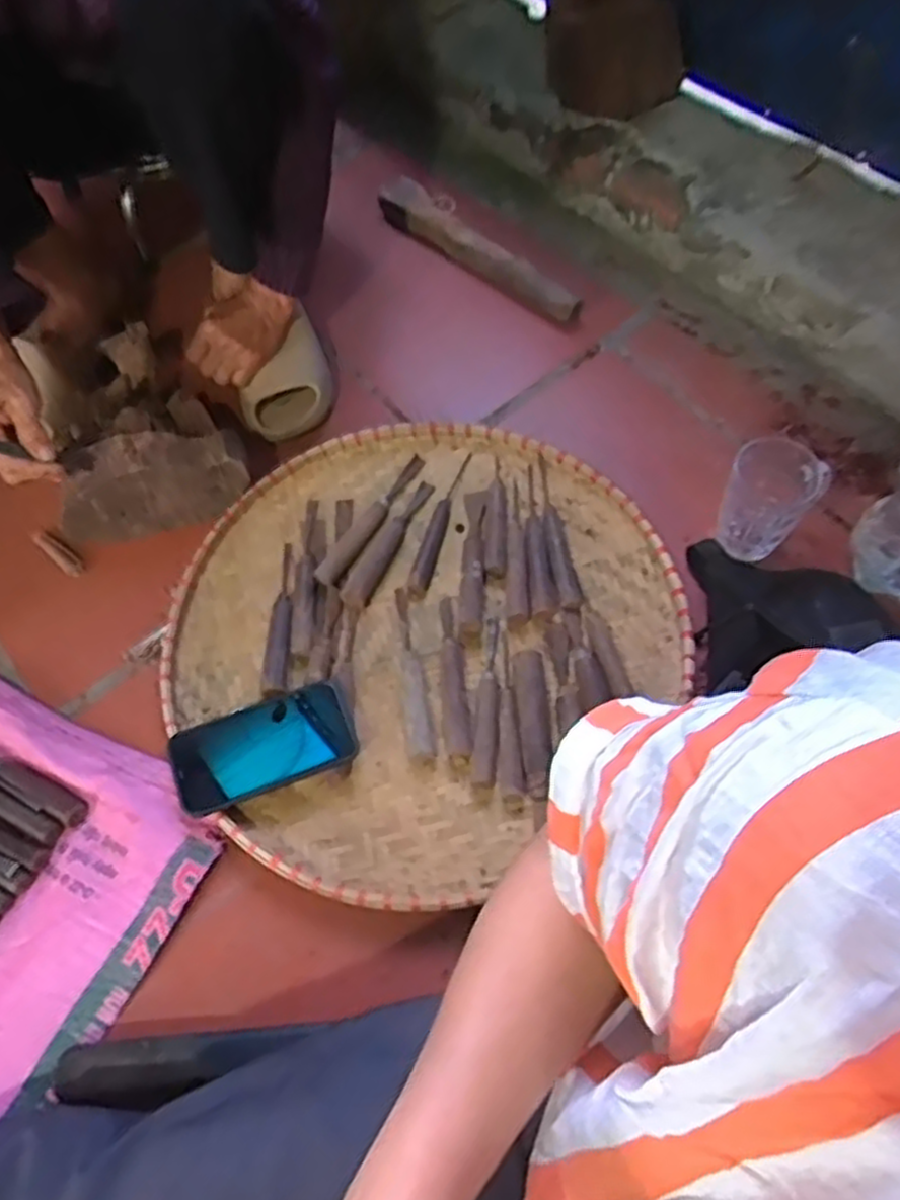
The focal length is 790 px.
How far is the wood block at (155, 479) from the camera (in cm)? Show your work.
Edges: (60, 517), (250, 476)
True size ≈ 20.5 cm
Size in pixels = √((250 - 60)² + (517 - 476)²) = 194 px
Depth = focal length · true size / size in pixels = 790 · 20.5 / 194 = 83.5 cm
